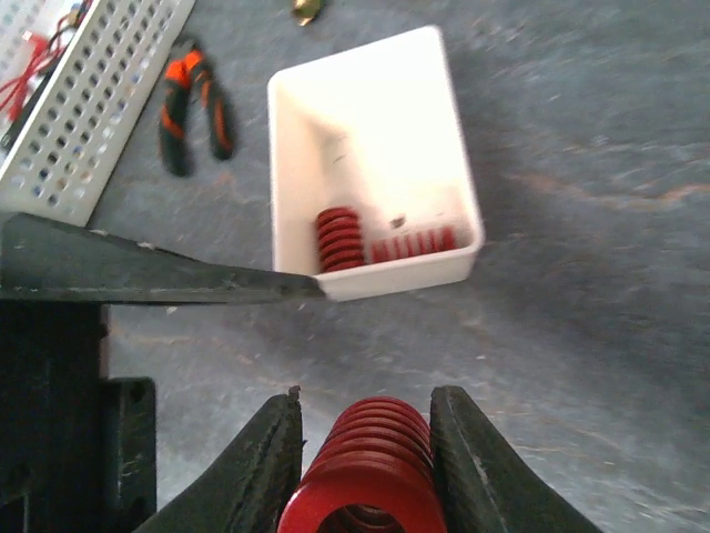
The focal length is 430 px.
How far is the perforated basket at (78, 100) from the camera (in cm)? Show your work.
Real span ~ 7.7 cm
Edge pixels: (50, 82), (135, 124)
Apparent span = sqrt((135 - 50)**2 + (124 - 82)**2) = 95 px
Distance from the camera = focal length * real span / apparent span = 430 * 7.7 / 95 = 34.9 cm
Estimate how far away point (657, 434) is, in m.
0.22
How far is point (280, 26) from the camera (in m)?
0.39
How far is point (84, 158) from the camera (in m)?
0.36
